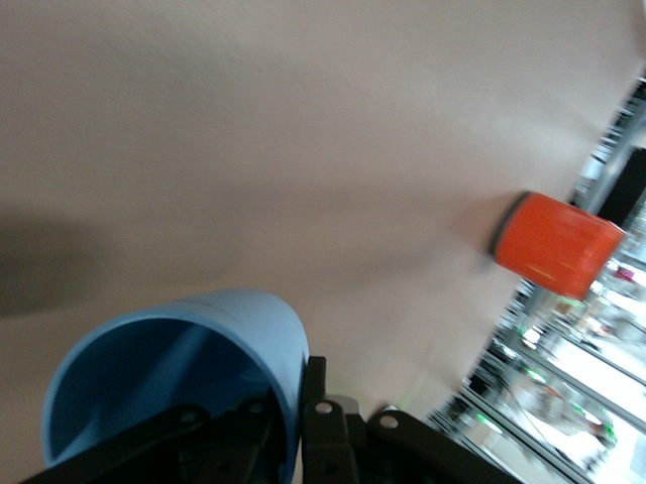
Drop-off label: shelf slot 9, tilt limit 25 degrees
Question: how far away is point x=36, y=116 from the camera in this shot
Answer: Roughly 198 millimetres.

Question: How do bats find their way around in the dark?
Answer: Many bats make high-pitched calls and listen for the echoes.

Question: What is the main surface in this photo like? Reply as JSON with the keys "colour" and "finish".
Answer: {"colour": "beige", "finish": "smooth"}

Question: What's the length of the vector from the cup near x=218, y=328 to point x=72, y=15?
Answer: Roughly 178 millimetres.

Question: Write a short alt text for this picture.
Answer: Robot gripper at a blue cup, orange cup beyond

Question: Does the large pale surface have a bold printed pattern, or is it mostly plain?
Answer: It is mostly plain, with only soft shadows and shading across it.

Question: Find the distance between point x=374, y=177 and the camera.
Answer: Roughly 433 millimetres.

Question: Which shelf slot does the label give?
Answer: Shelf slot 9

